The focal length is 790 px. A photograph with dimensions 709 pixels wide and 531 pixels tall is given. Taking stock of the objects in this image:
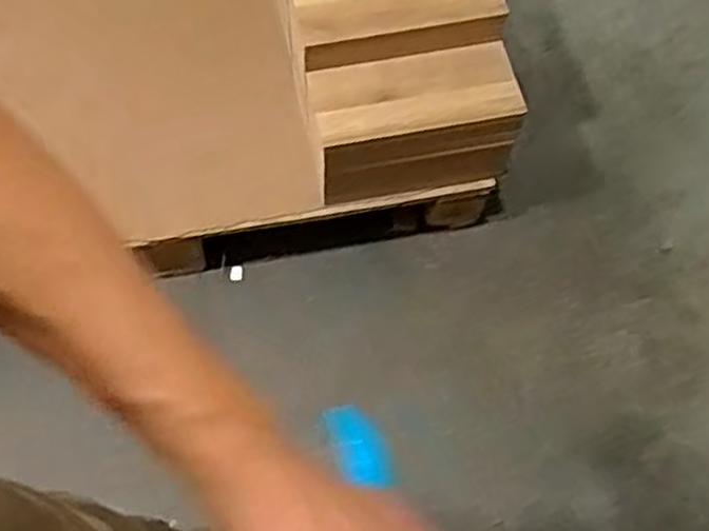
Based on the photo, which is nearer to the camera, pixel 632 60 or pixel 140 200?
pixel 140 200

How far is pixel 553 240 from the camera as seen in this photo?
1.500 meters

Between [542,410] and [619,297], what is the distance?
0.273m

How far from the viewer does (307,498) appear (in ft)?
1.146

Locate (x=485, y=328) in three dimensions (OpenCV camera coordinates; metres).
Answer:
(0.233, 0.112, 1.415)

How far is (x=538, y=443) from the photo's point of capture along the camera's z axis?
1338 millimetres

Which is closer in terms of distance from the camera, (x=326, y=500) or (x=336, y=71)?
(x=326, y=500)

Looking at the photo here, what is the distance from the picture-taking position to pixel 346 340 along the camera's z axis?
1395 millimetres

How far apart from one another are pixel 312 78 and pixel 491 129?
0.283m

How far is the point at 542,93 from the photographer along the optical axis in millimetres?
1617

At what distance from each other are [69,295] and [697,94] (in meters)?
1.586

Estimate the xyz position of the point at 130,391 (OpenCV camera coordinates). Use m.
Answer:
(-0.096, 0.054, 0.336)

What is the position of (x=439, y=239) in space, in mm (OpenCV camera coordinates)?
(159, -48, 1485)

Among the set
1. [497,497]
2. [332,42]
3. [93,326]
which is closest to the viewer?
[93,326]

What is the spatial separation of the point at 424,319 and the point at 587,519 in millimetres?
427

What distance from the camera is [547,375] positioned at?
4.450 ft

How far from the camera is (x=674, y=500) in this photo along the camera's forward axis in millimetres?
1313

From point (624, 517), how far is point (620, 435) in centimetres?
13.2

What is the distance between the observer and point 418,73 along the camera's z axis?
121.5 cm

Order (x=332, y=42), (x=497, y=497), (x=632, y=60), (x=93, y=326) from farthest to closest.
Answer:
1. (x=632, y=60)
2. (x=497, y=497)
3. (x=332, y=42)
4. (x=93, y=326)

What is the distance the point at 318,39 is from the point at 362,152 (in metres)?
0.180

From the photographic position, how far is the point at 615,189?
1542 millimetres

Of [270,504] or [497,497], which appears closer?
[270,504]
